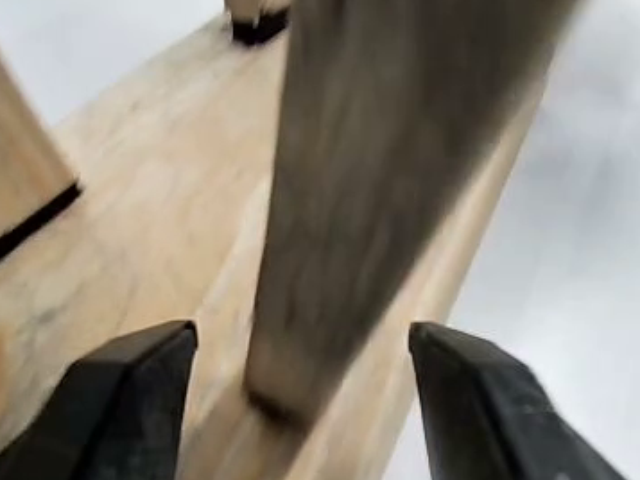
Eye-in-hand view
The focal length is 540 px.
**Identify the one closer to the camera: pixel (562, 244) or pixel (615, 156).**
Pixel (562, 244).

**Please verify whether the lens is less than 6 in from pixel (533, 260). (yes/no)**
No.

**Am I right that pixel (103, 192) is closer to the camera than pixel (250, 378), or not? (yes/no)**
No.

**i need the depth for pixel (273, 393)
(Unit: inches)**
4.4 in.

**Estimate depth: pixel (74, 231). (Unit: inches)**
6.2 in.

